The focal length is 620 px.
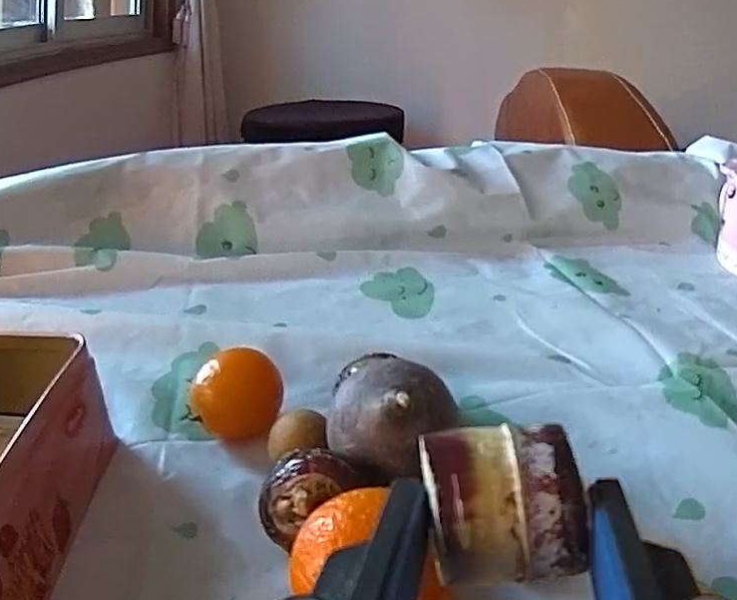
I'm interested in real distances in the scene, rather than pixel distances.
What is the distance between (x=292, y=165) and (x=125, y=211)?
12.8 cm

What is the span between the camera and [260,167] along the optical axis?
43.8 cm

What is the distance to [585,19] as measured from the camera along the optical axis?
2.179m

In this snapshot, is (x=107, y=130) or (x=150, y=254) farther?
(x=107, y=130)

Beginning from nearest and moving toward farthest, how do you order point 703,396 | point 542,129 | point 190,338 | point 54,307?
point 703,396 → point 190,338 → point 54,307 → point 542,129

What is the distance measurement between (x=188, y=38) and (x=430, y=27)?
0.954 m

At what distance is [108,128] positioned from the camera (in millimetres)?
1840

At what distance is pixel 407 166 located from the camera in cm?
44.8

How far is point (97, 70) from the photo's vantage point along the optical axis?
1.727 meters

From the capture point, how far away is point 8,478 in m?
0.156

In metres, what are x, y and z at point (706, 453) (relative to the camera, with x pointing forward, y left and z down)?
(0.215, -0.136, 0.063)

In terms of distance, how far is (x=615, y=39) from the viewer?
7.180 feet

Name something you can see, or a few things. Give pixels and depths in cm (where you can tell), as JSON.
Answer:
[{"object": "mandarin", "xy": [334, 541]}, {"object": "tablecloth", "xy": [722, 319], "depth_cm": 33.1}, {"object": "small brown round fruit", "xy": [295, 434], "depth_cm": 21.1}, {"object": "short cane segment", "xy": [505, 505], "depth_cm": 10.0}, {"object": "large purple-brown round fruit", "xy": [390, 402], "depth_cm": 18.9}]

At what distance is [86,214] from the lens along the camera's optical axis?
407 mm

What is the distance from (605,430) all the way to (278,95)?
8.074 feet

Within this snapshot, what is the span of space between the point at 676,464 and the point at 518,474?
0.494 feet

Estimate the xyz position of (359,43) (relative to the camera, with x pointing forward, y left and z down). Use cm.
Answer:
(235.7, 7.6, -104.6)

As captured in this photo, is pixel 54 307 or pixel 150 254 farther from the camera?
pixel 150 254
